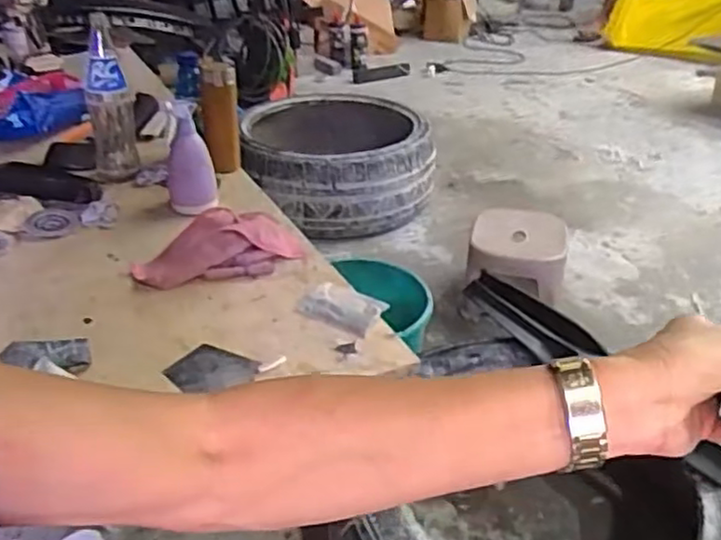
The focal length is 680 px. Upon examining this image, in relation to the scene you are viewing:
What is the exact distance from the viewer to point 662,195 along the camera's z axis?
83.31 inches

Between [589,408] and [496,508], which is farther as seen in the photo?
[496,508]

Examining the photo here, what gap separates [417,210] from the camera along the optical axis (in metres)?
2.03

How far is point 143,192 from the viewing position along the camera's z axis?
1300mm

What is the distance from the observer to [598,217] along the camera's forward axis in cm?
214.2

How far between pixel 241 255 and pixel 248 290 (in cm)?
6.9

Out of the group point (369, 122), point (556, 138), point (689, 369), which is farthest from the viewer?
point (556, 138)

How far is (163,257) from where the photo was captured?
103.2 cm

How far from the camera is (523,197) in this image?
220.3 cm

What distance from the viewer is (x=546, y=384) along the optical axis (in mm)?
360

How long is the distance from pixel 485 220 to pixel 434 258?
24.5 centimetres

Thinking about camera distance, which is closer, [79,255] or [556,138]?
[79,255]

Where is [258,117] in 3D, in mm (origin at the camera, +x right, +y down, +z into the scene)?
(-340, -507, 2272)

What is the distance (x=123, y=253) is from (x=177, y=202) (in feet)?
0.55

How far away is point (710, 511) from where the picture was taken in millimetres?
891

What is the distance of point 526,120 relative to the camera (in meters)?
2.74

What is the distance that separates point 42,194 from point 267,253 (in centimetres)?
46.6

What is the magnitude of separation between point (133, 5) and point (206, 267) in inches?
76.37

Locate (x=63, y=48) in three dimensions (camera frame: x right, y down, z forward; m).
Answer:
(-0.865, -0.645, 1.989)

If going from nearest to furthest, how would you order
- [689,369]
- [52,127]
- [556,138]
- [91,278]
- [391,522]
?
[689,369] < [391,522] < [91,278] < [52,127] < [556,138]

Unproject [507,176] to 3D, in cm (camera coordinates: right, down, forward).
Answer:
(49.9, -31.9, 232.2)

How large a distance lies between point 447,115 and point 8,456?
272.1 centimetres

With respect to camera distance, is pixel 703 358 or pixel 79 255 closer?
pixel 703 358
